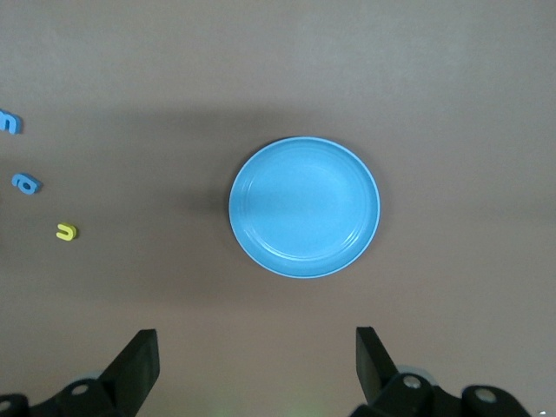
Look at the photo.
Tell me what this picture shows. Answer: A blue plate sits on a plain grayish-beige surface with a few small blue and yellow letter-shaped pieces to its left and black gripper fingers at the bottom edge.
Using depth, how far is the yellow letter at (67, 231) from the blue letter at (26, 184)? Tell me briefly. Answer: About 0.085 metres apart.
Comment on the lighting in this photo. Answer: The lighting is soft and somewhat dim, with diffuse shadows spreading to the left of the center.
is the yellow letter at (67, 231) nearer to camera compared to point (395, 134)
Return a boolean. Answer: false
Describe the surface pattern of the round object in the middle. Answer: It is plain and smooth, with a raised rim and faint glossy reflections.
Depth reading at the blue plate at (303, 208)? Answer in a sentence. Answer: It's 0.459 metres away.
